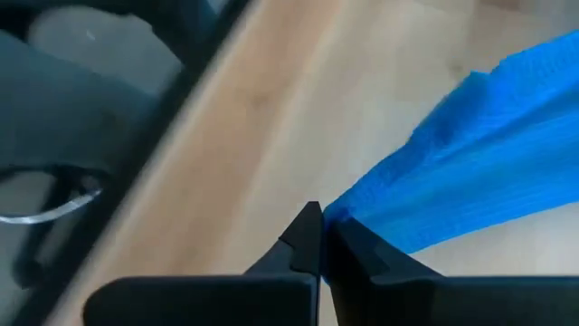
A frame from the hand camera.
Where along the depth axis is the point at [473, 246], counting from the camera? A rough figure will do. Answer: About 13 centimeters from the camera.
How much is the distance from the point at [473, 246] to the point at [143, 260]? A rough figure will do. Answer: 14 centimeters or so.
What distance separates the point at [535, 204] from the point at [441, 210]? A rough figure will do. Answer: My estimate is 4 centimeters.
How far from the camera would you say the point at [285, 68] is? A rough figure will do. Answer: 17 centimeters.
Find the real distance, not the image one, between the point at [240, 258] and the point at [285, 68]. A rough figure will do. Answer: 11 centimeters or so.
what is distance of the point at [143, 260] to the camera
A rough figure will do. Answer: The point at [143, 260] sits about 13 centimeters away.
